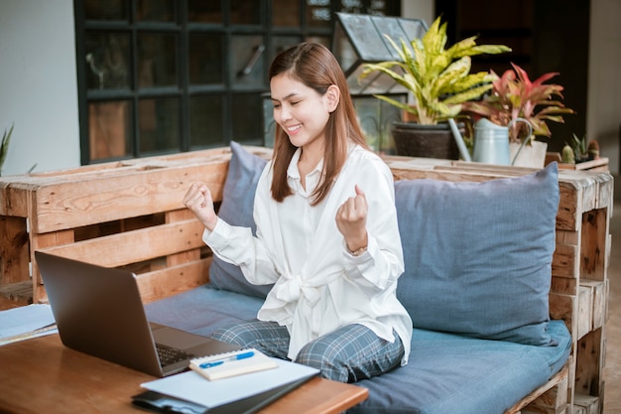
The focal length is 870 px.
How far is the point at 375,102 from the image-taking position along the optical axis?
10.8 ft

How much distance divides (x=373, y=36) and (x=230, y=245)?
61.8 inches

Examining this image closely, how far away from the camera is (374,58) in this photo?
3260 millimetres

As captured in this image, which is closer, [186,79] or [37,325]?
[37,325]

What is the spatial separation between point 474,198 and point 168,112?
8.84ft

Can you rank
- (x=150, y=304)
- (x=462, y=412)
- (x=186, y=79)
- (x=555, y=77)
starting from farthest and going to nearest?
(x=555, y=77)
(x=186, y=79)
(x=150, y=304)
(x=462, y=412)

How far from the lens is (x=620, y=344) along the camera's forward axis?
361cm

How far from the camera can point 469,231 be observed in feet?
7.63

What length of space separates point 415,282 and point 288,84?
2.22ft

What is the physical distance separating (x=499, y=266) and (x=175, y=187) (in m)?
1.07

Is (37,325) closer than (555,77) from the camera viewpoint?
Yes

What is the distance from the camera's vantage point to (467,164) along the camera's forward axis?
2.69m

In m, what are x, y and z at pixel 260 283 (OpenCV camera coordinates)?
(-0.13, 0.20, 2.22)

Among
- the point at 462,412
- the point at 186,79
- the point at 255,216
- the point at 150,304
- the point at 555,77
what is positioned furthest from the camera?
the point at 555,77

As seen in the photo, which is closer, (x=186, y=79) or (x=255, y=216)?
(x=255, y=216)

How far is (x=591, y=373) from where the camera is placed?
2621 mm

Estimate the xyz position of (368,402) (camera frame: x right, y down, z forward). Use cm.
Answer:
(13, 43, 190)

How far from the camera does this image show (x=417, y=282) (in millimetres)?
2369

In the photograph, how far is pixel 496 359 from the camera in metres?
2.13

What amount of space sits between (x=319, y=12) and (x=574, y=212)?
3505 mm

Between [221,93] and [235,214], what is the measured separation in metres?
2.31

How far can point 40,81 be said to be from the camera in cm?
404

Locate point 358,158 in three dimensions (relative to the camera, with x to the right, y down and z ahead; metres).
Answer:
(0.12, -0.12, 2.10)
